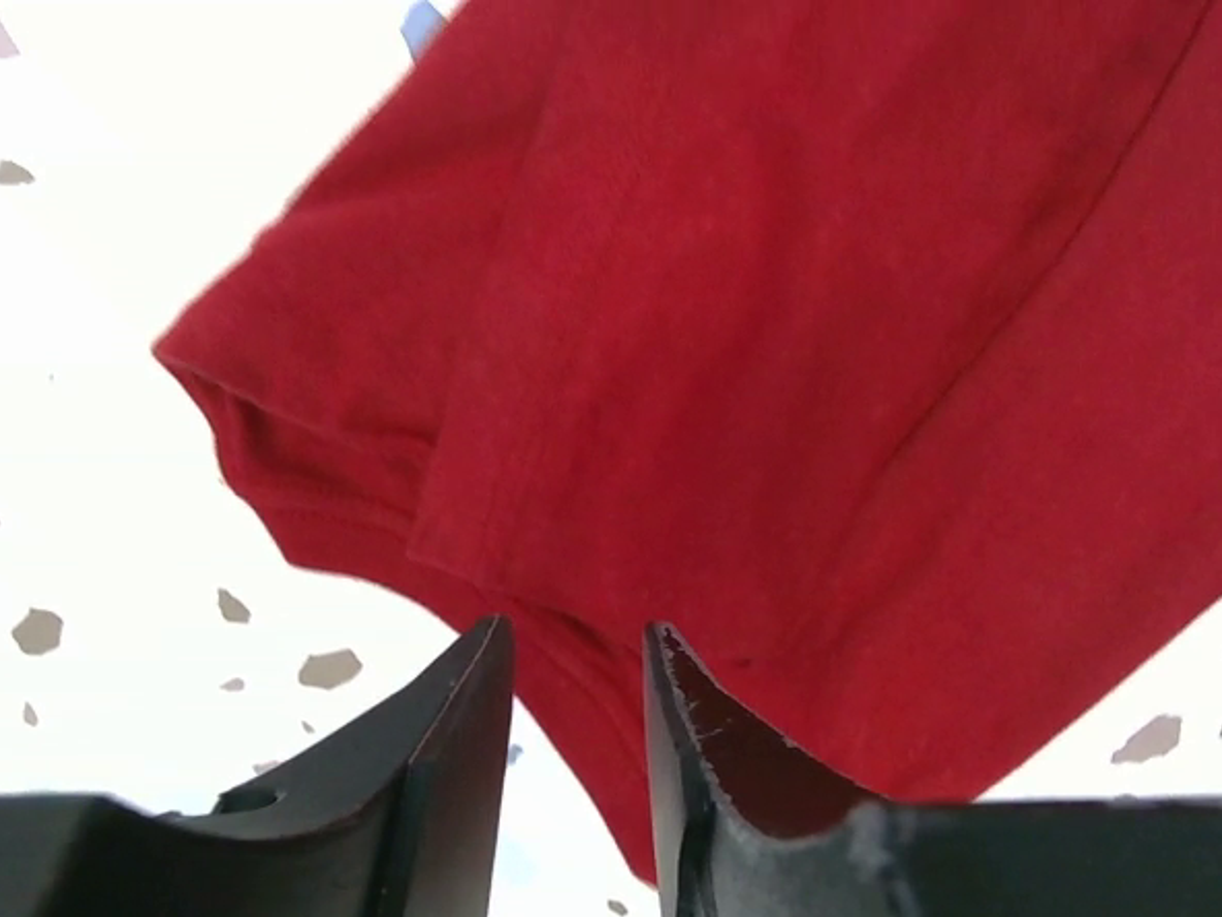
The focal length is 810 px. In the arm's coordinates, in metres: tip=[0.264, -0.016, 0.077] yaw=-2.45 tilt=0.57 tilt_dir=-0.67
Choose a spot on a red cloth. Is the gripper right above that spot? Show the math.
Red cloth: at (810, 331)
Where the gripper would land: (618, 529)
Offset right in the image ≈ 0.046 m
Offset up in the image ≈ 0.050 m
Image right, in the arm's axes = (cos(yaw), sin(yaw)) = (cos(-2.45), sin(-2.45)) = (-0.770, -0.638)
Image up, in the arm's axes = (-sin(yaw), cos(yaw)) = (0.638, -0.770)
Move = offset right * image right + offset up * image up = 0.046 * (-0.770, -0.638) + 0.050 * (0.638, -0.770) = (-0.004, -0.068) m
Goal = tip + move = (0.264, -0.016) + (-0.004, -0.068) = (0.260, -0.084) m
Distance to move = sqrt((-0.004)^2 + (-0.068)^2) = 0.068 m
Lined up (within 0.02 m)? 0.068 >= 0.02, so no
